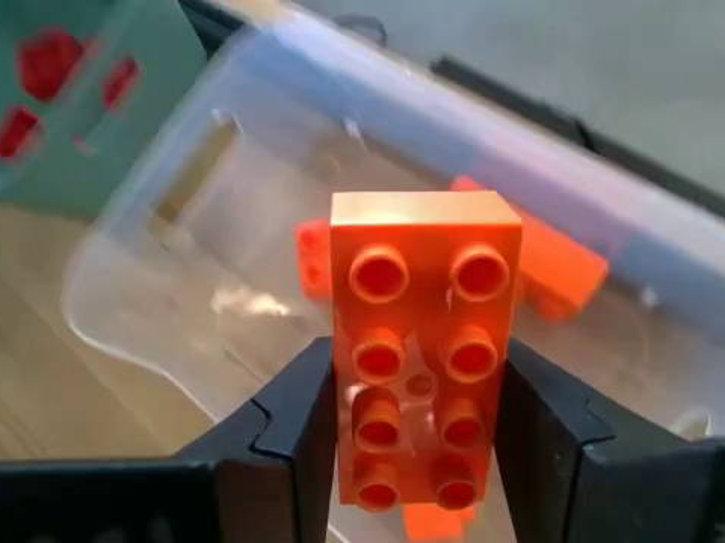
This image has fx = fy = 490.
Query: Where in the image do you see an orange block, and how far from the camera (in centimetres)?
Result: (425, 347), 8.4 cm
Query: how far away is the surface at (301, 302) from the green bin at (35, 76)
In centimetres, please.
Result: 21.6 cm.
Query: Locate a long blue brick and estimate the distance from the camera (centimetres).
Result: Not in view.
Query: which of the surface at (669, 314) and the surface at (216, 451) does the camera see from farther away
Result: The surface at (669, 314).
